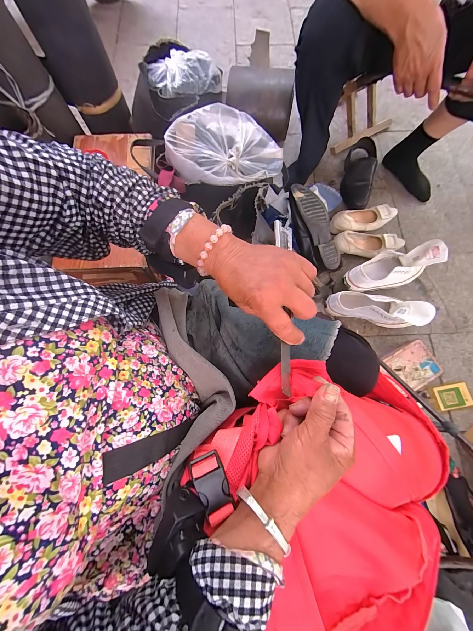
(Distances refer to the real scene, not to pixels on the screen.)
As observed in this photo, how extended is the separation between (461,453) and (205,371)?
822 mm

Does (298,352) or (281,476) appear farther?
(298,352)

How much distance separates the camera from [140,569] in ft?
0.788

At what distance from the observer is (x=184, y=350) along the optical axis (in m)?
0.265

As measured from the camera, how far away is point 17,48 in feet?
1.671

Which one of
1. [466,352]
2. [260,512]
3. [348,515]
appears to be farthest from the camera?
[466,352]

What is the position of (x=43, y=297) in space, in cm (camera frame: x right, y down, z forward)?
(-15.5, -1.4, 18.0)

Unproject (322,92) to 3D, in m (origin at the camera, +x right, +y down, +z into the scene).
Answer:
(0.229, -0.598, 0.598)

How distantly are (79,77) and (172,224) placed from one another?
79.8 cm

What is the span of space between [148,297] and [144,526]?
0.883ft

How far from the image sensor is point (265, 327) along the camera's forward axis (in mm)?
313

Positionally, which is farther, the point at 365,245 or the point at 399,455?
the point at 365,245

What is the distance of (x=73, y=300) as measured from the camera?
0.194 meters

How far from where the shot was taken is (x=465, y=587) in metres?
0.529

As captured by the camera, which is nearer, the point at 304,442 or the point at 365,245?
the point at 304,442

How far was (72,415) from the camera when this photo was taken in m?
0.176

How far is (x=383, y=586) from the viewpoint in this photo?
0.269m

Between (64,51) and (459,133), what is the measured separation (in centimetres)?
134.1

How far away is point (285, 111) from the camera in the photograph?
2.559ft

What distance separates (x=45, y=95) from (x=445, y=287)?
50.79 inches

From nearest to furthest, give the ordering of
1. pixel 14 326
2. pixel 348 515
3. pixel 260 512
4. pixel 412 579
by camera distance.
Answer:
pixel 14 326
pixel 260 512
pixel 348 515
pixel 412 579

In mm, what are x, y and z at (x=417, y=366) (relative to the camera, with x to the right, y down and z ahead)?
(525, 148, 648)

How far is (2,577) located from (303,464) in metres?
0.201
